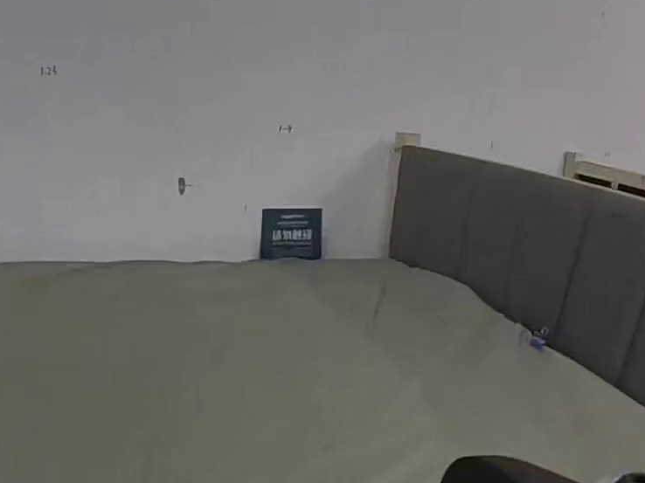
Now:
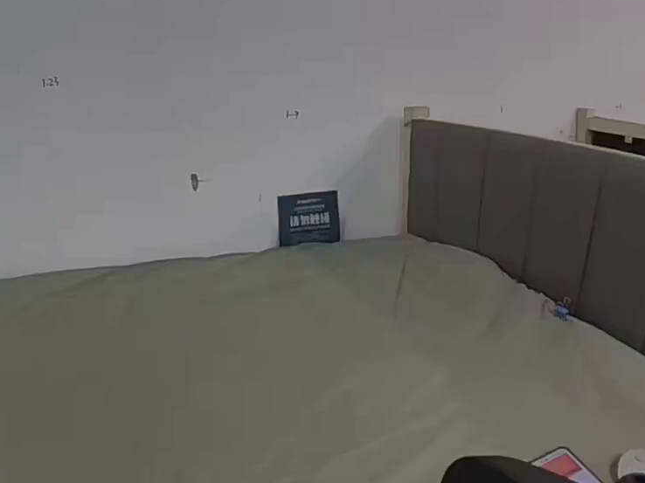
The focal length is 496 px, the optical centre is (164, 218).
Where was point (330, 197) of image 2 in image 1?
[315, 215]
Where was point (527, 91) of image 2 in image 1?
[518, 129]
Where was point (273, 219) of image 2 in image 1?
[256, 231]
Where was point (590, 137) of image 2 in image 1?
[577, 178]
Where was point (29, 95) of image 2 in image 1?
[25, 82]
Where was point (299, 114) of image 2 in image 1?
[291, 129]
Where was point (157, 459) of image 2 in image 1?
[123, 452]
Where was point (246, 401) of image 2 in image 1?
[217, 402]
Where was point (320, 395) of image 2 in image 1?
[292, 403]
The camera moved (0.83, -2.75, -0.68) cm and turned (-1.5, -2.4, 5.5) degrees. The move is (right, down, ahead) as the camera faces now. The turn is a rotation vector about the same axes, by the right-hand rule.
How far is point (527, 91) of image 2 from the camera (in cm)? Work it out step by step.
Match in image 1: (518, 129)
Lens distortion: too large to triangulate
Depth ≈ 132.1 cm
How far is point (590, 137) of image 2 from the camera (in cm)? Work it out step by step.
Match in image 1: (577, 178)
Lens distortion: too large to triangulate
Depth ≈ 137.1 cm
